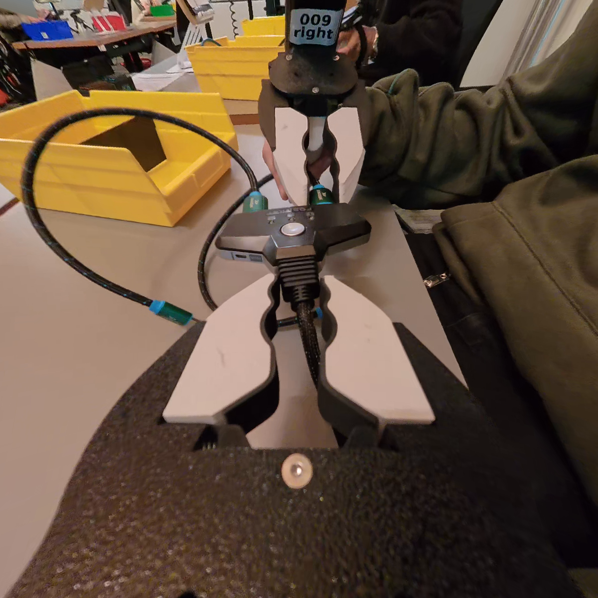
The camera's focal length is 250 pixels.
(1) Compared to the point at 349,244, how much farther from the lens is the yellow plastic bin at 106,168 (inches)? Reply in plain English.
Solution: I'd say 4.6 in.
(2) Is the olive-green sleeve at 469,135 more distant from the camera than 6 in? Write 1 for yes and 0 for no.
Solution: 1
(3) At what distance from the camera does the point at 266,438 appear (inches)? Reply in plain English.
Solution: About 6.9 in.
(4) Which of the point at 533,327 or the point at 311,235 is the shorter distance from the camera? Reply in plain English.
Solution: The point at 311,235 is closer.
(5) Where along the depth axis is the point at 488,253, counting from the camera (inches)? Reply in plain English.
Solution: Looks like 9.6 in.
